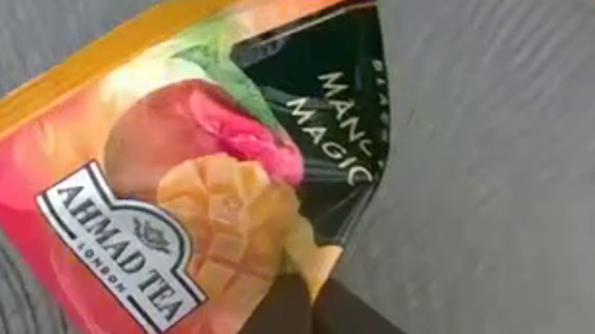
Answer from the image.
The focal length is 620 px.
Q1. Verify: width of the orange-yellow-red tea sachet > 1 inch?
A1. Yes

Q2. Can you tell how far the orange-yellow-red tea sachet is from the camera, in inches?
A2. The depth is 3.8 inches.

